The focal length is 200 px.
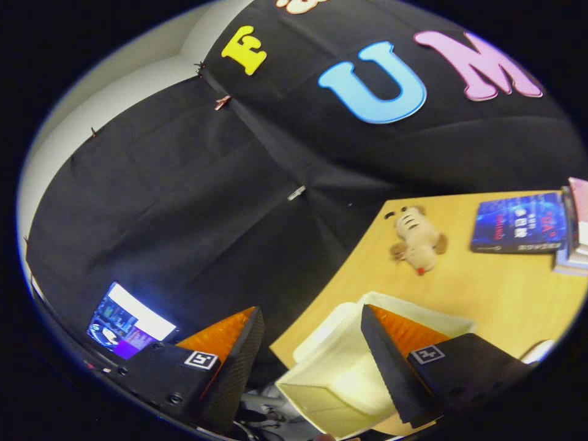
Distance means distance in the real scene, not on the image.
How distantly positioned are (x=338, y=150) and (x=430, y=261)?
62.8 cm

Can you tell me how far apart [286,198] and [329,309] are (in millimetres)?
654

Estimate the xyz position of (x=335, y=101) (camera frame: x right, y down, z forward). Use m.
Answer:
(0.141, -0.505, 0.609)

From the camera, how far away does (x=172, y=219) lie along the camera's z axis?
0.80 m

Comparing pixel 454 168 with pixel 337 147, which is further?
pixel 337 147

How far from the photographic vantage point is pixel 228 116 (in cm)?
95.5

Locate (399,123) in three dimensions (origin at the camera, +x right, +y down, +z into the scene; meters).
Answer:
(0.333, -0.371, 0.517)

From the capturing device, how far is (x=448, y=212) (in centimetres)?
50.4

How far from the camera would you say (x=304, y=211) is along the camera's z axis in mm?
1025

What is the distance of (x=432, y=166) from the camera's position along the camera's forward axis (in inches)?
21.65

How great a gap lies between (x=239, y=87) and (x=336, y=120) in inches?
24.13

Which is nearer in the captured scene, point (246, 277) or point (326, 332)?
point (326, 332)

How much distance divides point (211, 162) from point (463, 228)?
3.476 ft

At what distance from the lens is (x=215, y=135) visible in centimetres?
91.9

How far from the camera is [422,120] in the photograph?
45.1 cm

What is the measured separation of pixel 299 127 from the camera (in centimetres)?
82.6

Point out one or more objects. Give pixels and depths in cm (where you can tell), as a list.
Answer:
- blue book (518, 223)
- beige plush toy (418, 240): 44.0 cm
- cream storage box (337, 373): 28.2 cm
- wooden table (503, 294)
- lit screen (126, 321)

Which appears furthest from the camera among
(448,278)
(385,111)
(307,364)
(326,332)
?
(385,111)
